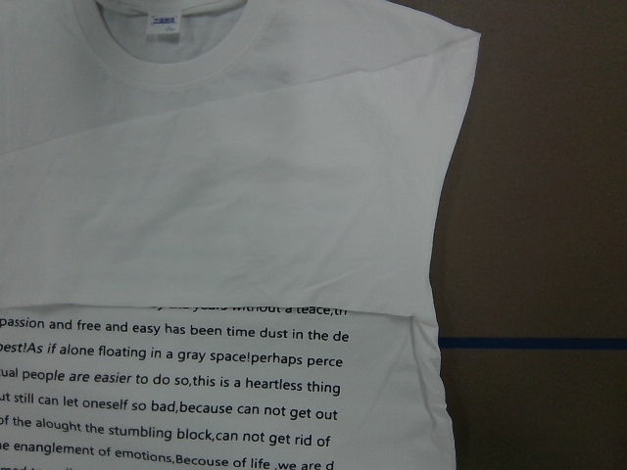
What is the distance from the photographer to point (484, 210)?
15.64 inches

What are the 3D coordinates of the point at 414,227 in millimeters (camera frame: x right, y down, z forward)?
(87, -5, 395)

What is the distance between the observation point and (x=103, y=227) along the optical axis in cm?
40.3

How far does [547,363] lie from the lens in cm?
39.4

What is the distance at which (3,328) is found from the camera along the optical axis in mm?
405

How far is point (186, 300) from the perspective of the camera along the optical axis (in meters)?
0.40

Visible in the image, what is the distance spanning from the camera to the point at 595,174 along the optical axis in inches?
15.52

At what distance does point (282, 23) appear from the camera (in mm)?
405

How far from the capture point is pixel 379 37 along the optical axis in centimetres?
40.2

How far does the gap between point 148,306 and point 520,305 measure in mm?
327

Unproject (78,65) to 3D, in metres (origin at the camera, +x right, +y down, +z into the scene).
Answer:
(-0.214, -0.153, 0.409)

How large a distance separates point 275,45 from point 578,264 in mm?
329

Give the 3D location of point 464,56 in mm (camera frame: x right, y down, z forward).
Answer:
(132, -156, 398)

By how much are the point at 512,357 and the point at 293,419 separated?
0.20 metres

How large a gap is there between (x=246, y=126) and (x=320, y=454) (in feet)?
0.97

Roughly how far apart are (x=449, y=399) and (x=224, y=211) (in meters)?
0.26

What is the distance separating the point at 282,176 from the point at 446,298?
0.588ft

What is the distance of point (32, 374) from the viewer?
15.84 inches
